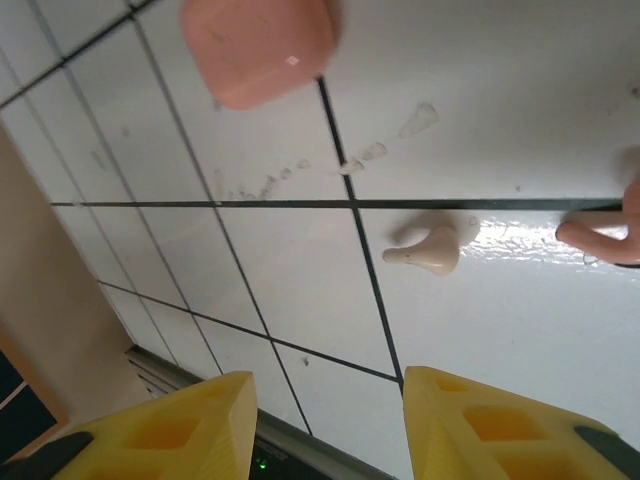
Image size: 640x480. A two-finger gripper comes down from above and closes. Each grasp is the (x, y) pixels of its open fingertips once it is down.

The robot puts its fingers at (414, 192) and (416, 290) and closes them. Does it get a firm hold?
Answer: Yes

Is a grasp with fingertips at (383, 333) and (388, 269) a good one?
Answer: No

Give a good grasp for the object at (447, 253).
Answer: [[414, 204], [423, 282]]

